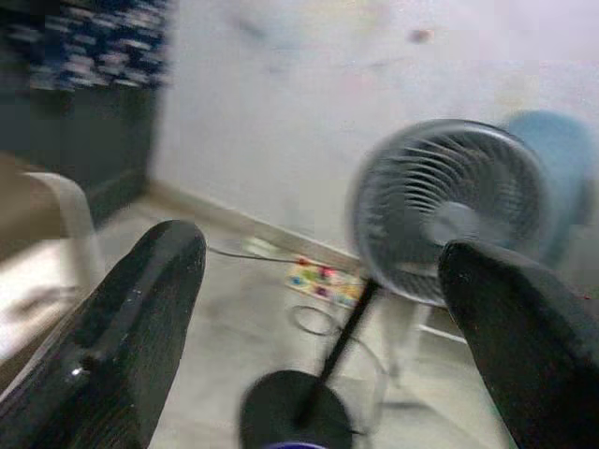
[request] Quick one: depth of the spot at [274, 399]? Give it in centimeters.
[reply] 90.7
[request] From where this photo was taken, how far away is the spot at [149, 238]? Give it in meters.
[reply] 0.082
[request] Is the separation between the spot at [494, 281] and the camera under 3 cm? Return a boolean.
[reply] false
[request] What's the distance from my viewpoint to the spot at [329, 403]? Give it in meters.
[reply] 0.941
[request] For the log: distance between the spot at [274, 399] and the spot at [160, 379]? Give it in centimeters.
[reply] 92.1
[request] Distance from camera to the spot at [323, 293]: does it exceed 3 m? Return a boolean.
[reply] false
